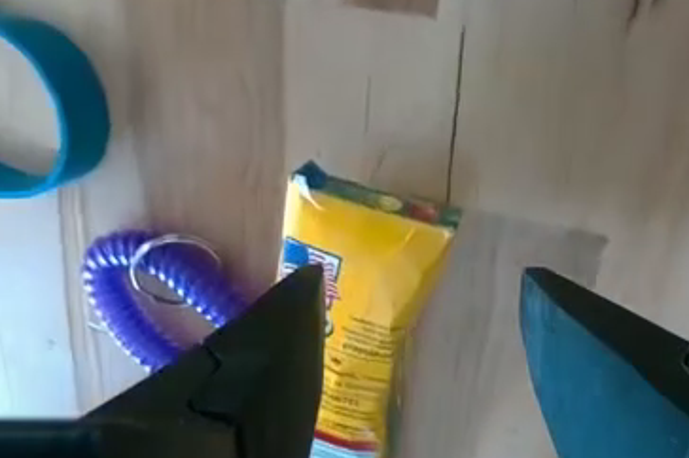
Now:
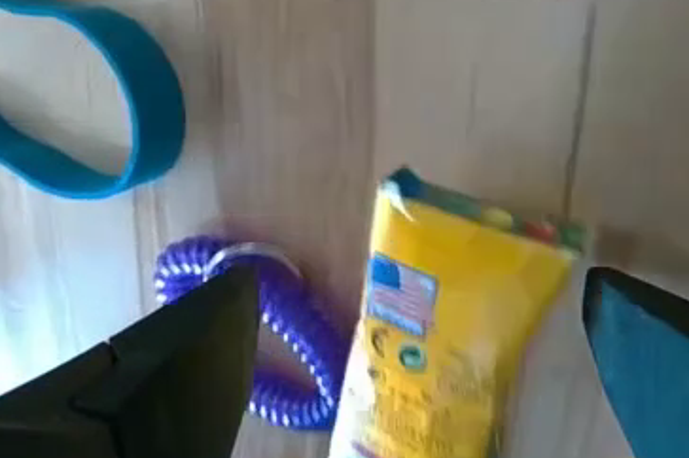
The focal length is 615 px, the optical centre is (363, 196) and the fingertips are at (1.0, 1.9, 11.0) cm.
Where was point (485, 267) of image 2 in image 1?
[380, 246]
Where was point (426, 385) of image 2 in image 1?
[333, 349]
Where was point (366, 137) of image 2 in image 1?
[277, 135]
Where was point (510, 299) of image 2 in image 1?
[402, 272]
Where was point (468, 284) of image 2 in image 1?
[367, 261]
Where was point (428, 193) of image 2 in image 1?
[332, 185]
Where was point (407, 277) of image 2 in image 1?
[316, 256]
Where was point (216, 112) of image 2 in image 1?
[139, 115]
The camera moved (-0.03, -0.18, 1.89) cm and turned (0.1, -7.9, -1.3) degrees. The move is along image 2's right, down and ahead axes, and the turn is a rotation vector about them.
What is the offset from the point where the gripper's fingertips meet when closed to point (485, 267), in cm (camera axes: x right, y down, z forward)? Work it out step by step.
In image 1: (380, 246)
Lens distortion: small
Corrected for the turn = (380, 246) rotated by (-0.1, 7.9, 1.3) degrees = (465, 249)
Parallax in x = 465 - 485 = -20 px
Pixels from centre = 465 - 363 = 102 px
Depth = (focal length * move right - pixels from centre * move ahead) / parallax = (615 * (-0.03) - 102 * 1.89) / (-20) = (-18.45 - 192.78) / (-20) = -211.23 / (-20) = 10.6 cm
Right of the camera = (x - centre x) * depth / focal length = (485 - 363) * 10.6 / 615 = 2.1 cm
Down from the camera = (y - centre y) * depth / focal length = (267 - 196) * 10.6 / 615 = 1.2 cm
From the fingertips = (right, down, depth) - fingertips = (2.1, 1.2, 10.6) - (1.0, 1.9, 11.0) = (1.1, -0.7, -0.4) cm
Is that point where the fingertips would close? yes
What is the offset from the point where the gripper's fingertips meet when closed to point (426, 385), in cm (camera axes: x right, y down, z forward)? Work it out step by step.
In image 1: (333, 349)
Lens distortion: small
Corrected for the turn = (333, 349) rotated by (-0.1, 7.9, 1.3) degrees = (414, 351)
Parallax in y = 351 - 385 = -34 px
Pixels from centre = 351 - 196 = 155 px
Depth = (focal length * move down - pixels from centre * move ahead) / parallax = (615 * (-0.18) - 155 * 1.89) / (-34) = (-110.7 - 292.95) / (-34) = -403.65 / (-34) = 11.9 cm
Right of the camera = (x - centre x) * depth / focal length = (426 - 363) * 11.9 / 615 = 1.2 cm
Down from the camera = (y - centre y) * depth / focal length = (385 - 196) * 11.9 / 615 = 3.7 cm
From the fingertips = (right, down, depth) - fingertips = (1.2, 3.7, 11.9) - (1.0, 1.9, 11.0) = (0.2, 1.8, 0.9) cm
Is that point where the fingertips would close? no
